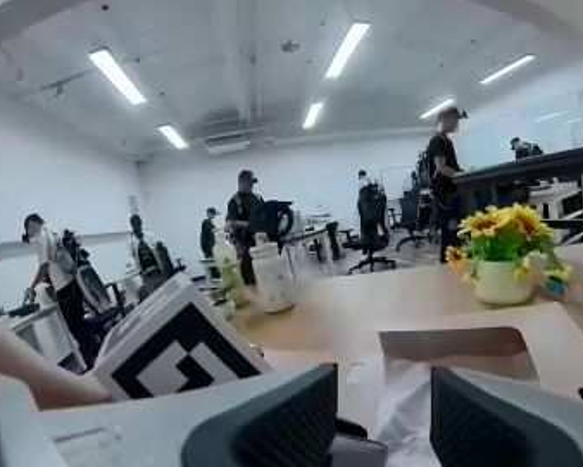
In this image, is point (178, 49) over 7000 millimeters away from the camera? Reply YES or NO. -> NO
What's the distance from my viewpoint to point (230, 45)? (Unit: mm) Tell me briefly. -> From the lens, point (230, 45) is about 3194 millimeters away.
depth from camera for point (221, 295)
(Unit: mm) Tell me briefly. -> Relative to the camera, point (221, 295) sits at a depth of 688 millimeters.
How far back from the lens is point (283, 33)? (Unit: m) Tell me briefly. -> The depth of point (283, 33) is 3.151 meters.
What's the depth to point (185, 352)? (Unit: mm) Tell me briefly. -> Point (185, 352) sits 119 millimeters from the camera.
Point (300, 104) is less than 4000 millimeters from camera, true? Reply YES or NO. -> NO
